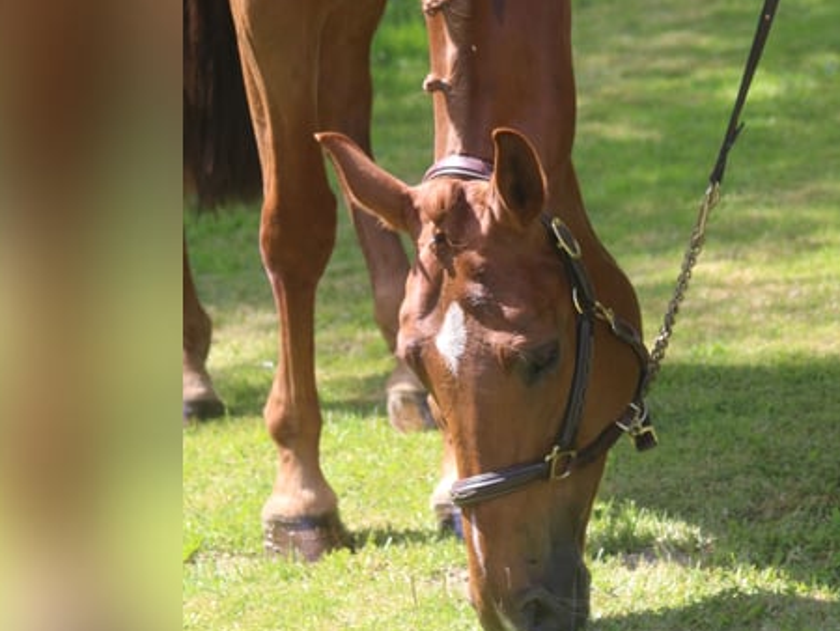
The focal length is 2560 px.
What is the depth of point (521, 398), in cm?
317.8
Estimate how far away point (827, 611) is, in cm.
346.4
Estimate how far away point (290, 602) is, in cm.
366.5
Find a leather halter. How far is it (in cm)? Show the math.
Pixel: (581, 376)
Endpoints: (488, 163), (570, 473)
Apparent size = √((570 - 488)² + (473 - 163)²) = 321 px
Actual size ≈ 40.3 cm
Depth = focal length · actual size / apparent size = 2560 · 40.3 / 321 = 321.4 cm
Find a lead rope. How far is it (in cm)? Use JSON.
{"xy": [734, 120], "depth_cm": 347.3}
